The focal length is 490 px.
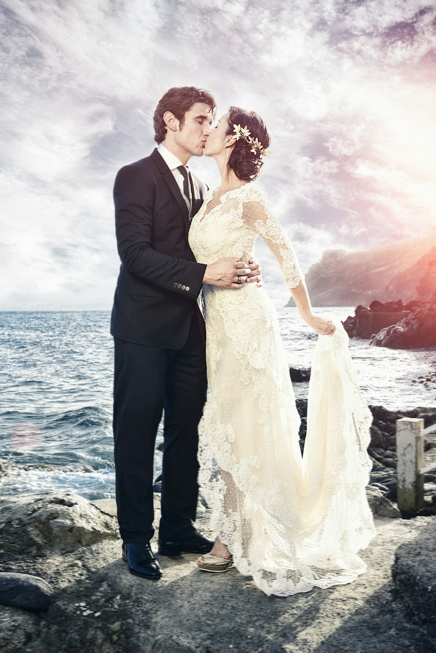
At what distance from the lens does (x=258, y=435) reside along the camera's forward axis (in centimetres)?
280

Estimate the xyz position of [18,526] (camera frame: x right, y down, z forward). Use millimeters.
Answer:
(-1324, 1327, 3279)

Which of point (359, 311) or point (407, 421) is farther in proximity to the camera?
point (359, 311)

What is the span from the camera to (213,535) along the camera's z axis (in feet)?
12.1

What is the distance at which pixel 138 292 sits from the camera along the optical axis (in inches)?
112

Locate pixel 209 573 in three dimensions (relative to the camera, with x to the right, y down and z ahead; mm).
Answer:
(-51, 1434, 2875)

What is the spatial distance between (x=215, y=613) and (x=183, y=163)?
99.8 inches

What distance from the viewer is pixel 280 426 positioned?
2.81 m

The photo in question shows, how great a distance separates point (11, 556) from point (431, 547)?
8.11ft

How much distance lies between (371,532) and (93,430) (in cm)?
953

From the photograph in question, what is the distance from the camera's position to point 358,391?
9.94ft

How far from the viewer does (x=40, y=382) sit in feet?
61.0

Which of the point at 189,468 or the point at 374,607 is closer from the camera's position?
the point at 374,607

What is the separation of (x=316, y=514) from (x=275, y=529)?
0.90 ft

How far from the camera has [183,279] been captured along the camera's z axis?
8.89 ft

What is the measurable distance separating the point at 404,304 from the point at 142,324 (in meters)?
41.8

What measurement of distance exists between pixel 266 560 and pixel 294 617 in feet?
1.24

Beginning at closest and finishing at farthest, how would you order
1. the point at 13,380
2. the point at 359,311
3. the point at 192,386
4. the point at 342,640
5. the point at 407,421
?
the point at 342,640
the point at 192,386
the point at 407,421
the point at 13,380
the point at 359,311

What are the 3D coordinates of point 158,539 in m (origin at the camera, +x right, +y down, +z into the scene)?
(-0.38, 1.38, 3.20)

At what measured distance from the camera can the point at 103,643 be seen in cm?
235

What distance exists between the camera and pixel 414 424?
12.1 feet

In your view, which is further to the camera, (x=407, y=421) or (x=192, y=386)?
(x=407, y=421)

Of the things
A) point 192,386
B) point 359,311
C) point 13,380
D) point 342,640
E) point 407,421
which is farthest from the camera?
point 359,311
